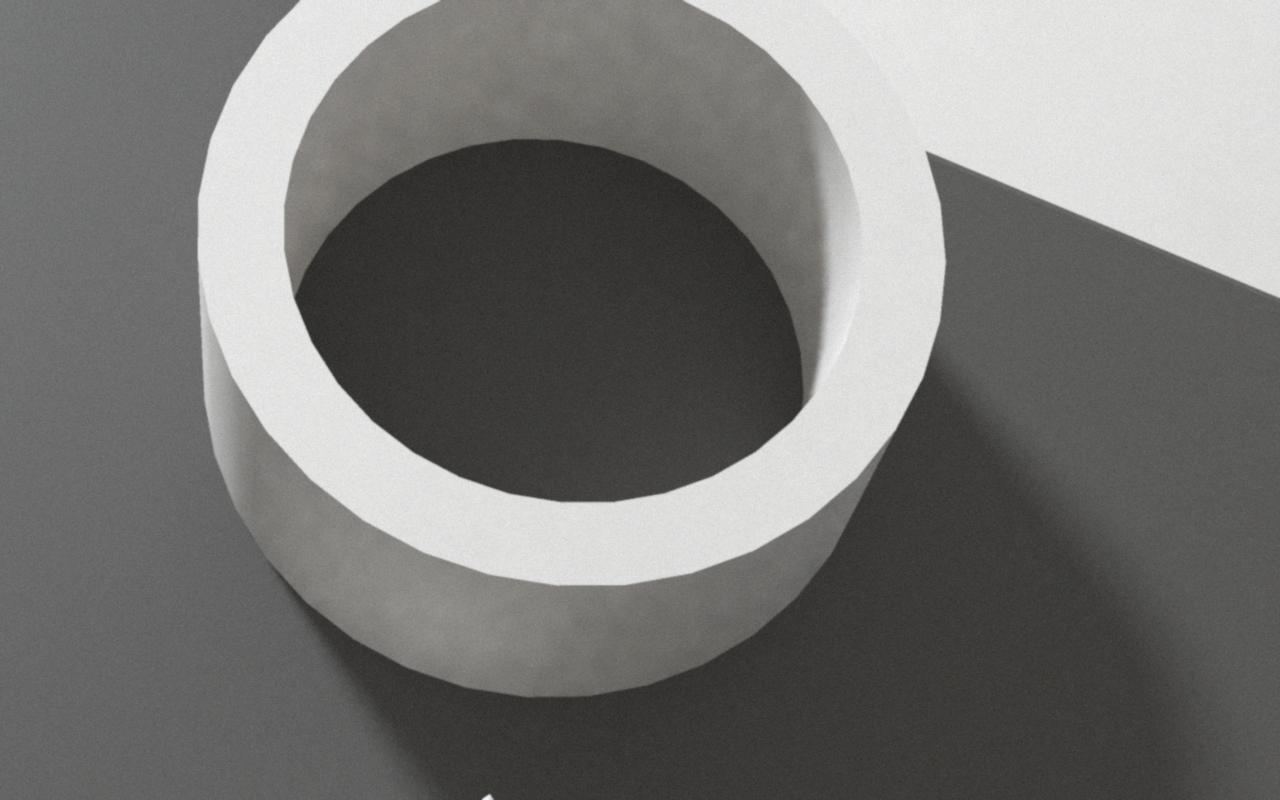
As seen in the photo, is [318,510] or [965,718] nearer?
[318,510]

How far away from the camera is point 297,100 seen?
0.400 meters

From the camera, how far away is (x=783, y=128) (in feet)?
1.382

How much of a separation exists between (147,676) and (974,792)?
116mm

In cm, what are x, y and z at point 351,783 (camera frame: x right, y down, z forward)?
(-3.9, 5.2, 41.5)

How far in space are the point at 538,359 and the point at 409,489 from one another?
6.5cm

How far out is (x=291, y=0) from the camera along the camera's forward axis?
1.508ft

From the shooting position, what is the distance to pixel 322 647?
1.384ft

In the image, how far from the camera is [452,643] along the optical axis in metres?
0.407

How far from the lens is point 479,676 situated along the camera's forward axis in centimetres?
41.7

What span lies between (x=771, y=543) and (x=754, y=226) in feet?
0.252

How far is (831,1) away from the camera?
126.2 centimetres

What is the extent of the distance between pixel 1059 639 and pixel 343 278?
11.6 cm

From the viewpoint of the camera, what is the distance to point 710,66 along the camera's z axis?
16.67 inches

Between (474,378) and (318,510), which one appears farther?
(474,378)

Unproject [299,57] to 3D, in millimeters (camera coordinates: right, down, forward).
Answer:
(-45, -45, 402)

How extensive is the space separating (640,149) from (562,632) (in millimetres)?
89

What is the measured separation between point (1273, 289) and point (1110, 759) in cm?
83.4

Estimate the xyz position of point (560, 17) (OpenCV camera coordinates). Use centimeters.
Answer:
(-1.1, -5.3, 42.2)

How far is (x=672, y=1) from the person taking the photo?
0.413 m
